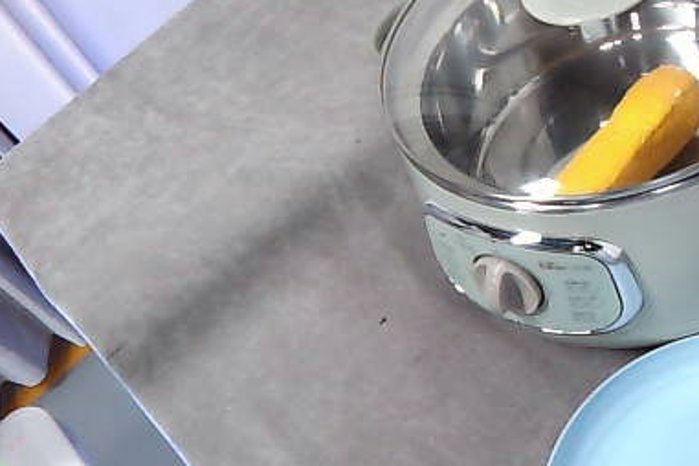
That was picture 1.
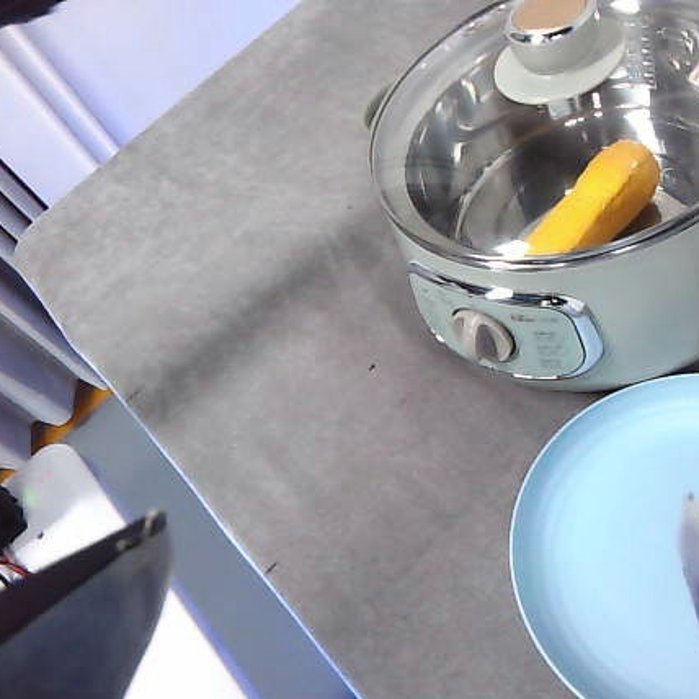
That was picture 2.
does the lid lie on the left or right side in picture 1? right
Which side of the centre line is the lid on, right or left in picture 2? right
